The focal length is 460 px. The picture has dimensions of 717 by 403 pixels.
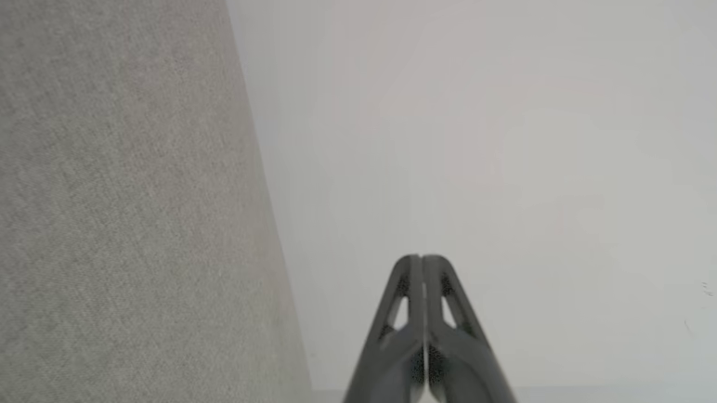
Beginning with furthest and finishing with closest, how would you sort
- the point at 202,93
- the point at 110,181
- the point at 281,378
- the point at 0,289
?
the point at 281,378, the point at 202,93, the point at 110,181, the point at 0,289

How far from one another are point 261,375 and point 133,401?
0.566ft

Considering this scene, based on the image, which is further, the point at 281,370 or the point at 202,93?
the point at 281,370

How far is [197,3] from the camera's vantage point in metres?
0.324

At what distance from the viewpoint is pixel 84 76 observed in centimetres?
21.5

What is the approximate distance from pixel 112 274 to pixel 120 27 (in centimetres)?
11.9

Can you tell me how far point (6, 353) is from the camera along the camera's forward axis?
17.6cm

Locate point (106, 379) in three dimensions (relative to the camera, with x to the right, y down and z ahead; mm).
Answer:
(-112, 79, 222)

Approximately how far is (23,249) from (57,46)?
0.082m

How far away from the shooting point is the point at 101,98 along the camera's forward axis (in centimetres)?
22.5

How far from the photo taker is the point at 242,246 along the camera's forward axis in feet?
1.226

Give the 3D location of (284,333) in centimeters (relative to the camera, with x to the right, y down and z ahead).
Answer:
(-7.4, 13.3, 48.3)

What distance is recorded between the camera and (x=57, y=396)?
19.7 cm

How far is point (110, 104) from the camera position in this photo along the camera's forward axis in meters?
0.229

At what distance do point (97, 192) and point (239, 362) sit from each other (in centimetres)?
18.8

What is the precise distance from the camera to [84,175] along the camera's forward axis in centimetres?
21.3

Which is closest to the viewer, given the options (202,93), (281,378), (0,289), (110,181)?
(0,289)

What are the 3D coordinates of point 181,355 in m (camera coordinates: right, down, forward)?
(-0.100, 0.088, 0.280)

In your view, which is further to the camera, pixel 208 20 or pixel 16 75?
pixel 208 20

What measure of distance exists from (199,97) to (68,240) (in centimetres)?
14.0

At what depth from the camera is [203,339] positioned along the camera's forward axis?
0.306 metres

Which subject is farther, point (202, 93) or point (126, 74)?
point (202, 93)

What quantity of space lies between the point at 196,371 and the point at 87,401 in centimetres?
8.9
